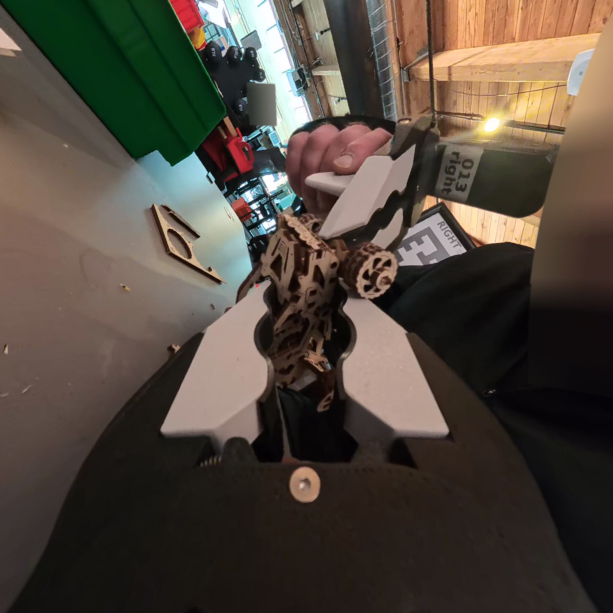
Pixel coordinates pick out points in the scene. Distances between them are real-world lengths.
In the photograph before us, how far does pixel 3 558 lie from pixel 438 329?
0.349 meters

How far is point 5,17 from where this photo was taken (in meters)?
0.175

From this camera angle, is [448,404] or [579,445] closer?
[448,404]

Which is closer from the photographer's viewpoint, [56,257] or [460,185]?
[56,257]

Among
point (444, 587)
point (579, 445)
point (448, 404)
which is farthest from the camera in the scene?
point (579, 445)

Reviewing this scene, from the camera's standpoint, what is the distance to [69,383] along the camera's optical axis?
3.93 inches

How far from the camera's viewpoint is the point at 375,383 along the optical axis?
7.4 cm

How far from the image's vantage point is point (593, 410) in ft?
0.685

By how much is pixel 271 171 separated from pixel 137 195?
2082 millimetres

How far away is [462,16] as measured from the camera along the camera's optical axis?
8.880 feet

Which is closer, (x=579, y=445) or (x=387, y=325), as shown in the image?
(x=387, y=325)

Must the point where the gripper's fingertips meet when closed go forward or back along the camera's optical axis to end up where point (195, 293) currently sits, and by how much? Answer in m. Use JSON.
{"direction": "forward", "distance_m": 0.082}

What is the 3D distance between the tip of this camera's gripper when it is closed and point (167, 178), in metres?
0.272

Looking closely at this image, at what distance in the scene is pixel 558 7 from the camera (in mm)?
2023

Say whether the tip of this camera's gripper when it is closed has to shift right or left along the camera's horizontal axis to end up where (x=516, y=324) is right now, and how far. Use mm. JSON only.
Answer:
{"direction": "right", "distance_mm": 231}

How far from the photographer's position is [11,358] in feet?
0.285

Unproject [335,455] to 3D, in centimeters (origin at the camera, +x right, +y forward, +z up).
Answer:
(3.3, 29.0, -16.8)

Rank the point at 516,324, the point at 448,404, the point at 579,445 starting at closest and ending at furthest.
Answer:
the point at 448,404, the point at 579,445, the point at 516,324

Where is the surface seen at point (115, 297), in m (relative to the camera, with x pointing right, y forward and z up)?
(-0.106, 0.143, 0.005)

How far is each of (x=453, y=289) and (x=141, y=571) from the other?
37.3cm

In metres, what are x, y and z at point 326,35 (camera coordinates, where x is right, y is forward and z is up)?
(0.362, 4.744, 4.991)

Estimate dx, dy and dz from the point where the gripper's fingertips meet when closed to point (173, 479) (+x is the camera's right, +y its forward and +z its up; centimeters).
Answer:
(-2.8, -9.8, -5.1)

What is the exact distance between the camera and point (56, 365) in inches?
3.89

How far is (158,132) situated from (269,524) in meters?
0.306

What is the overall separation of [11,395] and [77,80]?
259 millimetres

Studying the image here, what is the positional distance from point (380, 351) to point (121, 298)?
0.145 metres

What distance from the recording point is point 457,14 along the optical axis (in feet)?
9.000
